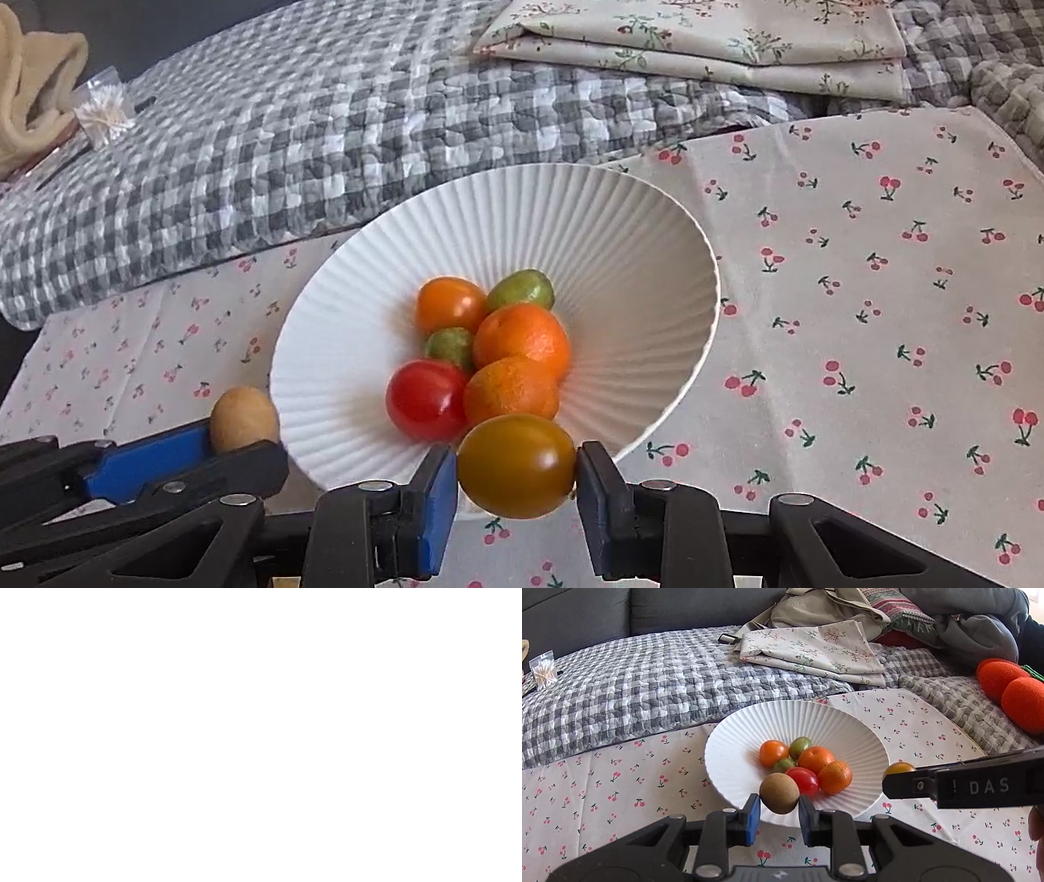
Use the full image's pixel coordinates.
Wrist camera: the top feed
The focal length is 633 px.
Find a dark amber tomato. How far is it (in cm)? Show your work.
Location: (516, 464)
Opposite edges: (516, 412), (516, 519)
Apparent size = 519 − 412 = 107 px
Physical size ≈ 2.4 cm
Depth = focal length × physical size / apparent size = 633 × 2.4 / 107 = 14.2 cm
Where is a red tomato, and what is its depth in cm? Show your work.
Location: (427, 399)
Opposite edges: (421, 442), (428, 359)
Apparent size = √((428 − 421)² + (442 − 359)²) = 83 px
Physical size ≈ 3.5 cm
Depth = focal length × physical size / apparent size = 633 × 3.5 / 83 = 26.7 cm
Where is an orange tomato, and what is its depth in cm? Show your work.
Location: (449, 303)
Opposite edges: (415, 306), (485, 306)
Apparent size = 485 − 415 = 70 px
Physical size ≈ 3.5 cm
Depth = focal length × physical size / apparent size = 633 × 3.5 / 70 = 31.6 cm
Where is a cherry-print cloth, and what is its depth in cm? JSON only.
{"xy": [898, 365], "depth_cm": 24.6}
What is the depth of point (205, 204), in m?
0.454
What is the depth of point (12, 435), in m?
0.393
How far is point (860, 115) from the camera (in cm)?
33.7
